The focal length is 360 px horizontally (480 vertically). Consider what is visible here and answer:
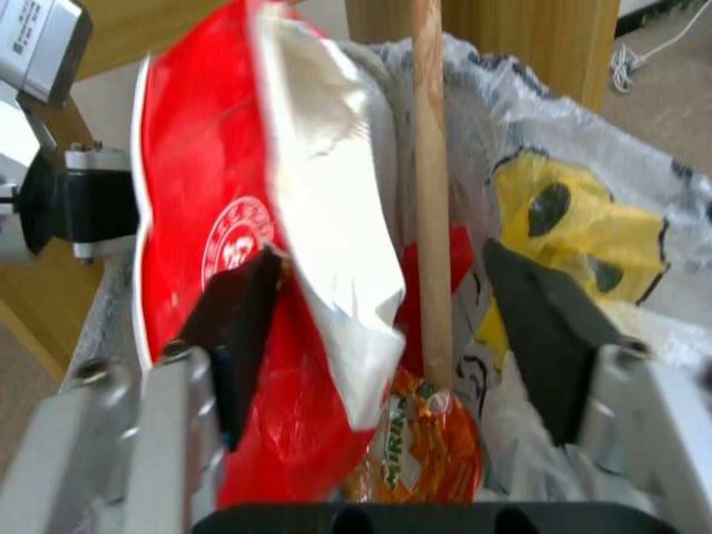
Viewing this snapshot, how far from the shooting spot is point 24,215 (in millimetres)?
161

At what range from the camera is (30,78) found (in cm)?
16.0

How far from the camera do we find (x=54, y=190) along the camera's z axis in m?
0.162

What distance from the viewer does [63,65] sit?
0.543 feet

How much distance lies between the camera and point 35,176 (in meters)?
0.159

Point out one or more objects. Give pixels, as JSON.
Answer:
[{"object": "red wrapper", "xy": [223, 245]}, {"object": "wooden stick", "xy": [430, 185]}, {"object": "yellow printed bag", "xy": [586, 229]}, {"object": "orange packet", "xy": [423, 452]}]

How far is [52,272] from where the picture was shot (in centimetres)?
49.2
